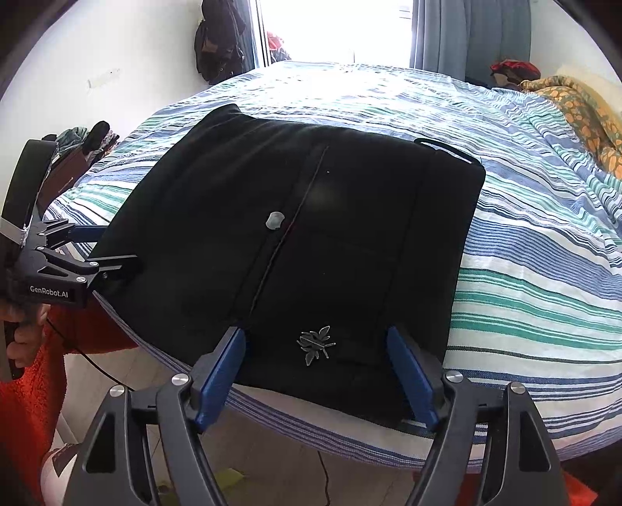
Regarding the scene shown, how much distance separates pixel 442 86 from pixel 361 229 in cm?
124.2

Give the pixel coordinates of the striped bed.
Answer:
(544, 273)

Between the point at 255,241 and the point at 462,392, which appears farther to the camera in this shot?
the point at 255,241

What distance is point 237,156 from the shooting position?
0.176m

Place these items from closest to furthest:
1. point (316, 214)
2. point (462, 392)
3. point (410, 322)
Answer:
point (462, 392) < point (410, 322) < point (316, 214)

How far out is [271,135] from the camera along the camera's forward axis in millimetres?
179

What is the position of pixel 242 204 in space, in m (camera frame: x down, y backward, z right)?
(-0.042, -0.153, -0.049)

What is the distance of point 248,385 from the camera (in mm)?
116

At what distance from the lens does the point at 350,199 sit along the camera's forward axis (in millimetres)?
133

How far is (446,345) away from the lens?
11.3cm

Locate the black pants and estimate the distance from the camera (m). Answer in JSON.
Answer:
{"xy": [296, 241], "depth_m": 0.131}

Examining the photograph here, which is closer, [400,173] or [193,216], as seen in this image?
[400,173]

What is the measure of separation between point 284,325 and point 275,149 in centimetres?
13.0

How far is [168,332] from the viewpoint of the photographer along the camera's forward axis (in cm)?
13.1

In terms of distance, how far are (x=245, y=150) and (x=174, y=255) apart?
10.3cm

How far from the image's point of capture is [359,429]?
0.103m

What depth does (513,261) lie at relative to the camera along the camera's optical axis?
148 mm

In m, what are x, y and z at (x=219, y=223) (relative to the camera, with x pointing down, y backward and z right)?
(-0.030, -0.152, -0.065)

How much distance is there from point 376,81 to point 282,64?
0.860 meters
